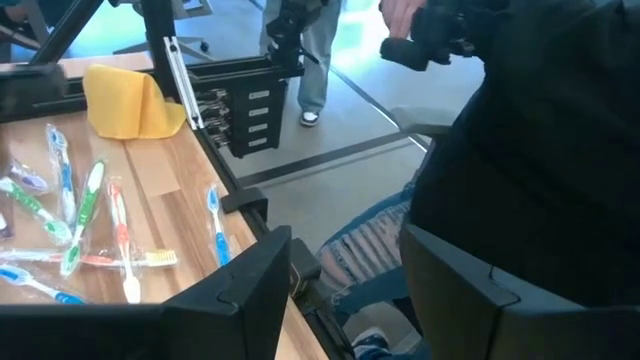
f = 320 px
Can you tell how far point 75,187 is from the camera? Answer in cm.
~41.0 cm
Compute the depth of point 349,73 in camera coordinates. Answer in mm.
~2696 mm
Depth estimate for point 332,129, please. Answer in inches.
~82.1 in
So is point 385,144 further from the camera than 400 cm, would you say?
no
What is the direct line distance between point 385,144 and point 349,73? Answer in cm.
~92.7 cm
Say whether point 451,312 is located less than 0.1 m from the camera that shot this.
yes
